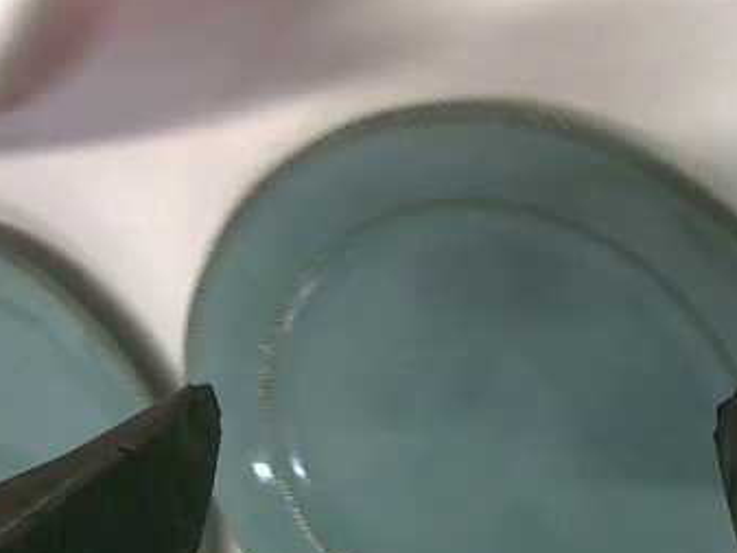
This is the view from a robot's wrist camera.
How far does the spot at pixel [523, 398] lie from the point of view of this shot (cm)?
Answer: 25.7 centimeters from the camera.
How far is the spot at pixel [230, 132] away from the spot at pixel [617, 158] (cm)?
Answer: Just about 12.6 centimeters.
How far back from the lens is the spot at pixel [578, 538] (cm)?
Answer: 26.6 centimeters.
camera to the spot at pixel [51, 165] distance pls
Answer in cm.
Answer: The depth is 32.4 centimeters.
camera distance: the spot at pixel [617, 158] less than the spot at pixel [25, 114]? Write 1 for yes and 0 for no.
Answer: 1
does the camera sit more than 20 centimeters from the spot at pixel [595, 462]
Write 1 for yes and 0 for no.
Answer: 1
